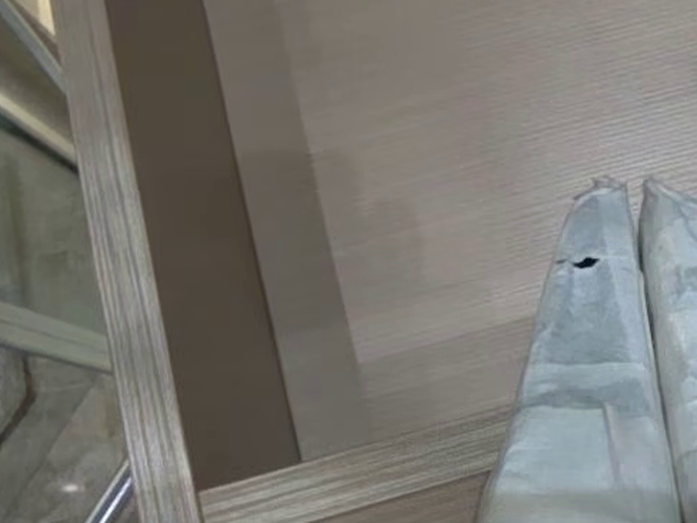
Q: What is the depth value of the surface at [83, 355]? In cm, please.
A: 52.7 cm
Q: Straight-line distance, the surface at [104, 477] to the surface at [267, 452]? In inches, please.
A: 12.5 in
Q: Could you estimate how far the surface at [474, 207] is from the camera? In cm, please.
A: 40.5 cm
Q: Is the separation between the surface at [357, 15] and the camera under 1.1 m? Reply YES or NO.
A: YES
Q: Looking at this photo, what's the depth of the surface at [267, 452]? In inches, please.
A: 13.8 in
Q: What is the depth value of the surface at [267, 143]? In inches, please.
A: 17.0 in
